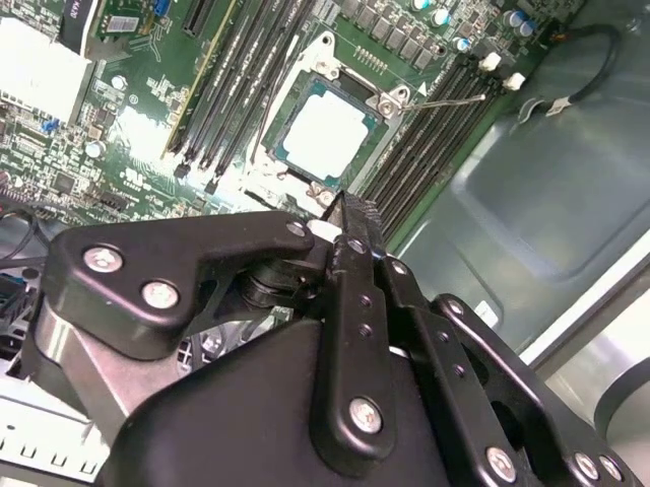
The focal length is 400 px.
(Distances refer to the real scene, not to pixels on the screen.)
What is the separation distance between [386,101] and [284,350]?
0.20 meters

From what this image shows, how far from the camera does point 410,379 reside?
8.9 cm

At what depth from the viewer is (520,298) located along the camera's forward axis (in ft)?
0.60

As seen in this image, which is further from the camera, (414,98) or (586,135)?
(414,98)

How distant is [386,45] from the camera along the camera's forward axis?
23.4cm

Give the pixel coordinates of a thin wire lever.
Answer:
[467,100]

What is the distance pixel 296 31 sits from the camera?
0.23 m

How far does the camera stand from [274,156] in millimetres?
259

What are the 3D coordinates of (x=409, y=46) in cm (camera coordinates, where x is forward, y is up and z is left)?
(23.2, 11.3, -5.0)

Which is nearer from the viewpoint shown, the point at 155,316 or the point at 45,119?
the point at 155,316

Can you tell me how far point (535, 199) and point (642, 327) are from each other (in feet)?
0.54

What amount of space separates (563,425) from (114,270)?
102mm

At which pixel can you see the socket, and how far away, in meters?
[325,137], 0.253 meters

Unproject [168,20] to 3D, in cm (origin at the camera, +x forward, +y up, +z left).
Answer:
(22.4, 12.4, 8.7)

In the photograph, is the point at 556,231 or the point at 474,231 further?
the point at 474,231

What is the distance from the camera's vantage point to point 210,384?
0.07 m

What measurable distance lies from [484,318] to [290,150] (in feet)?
0.49

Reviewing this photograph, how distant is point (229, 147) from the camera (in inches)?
10.03

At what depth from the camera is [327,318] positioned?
90mm
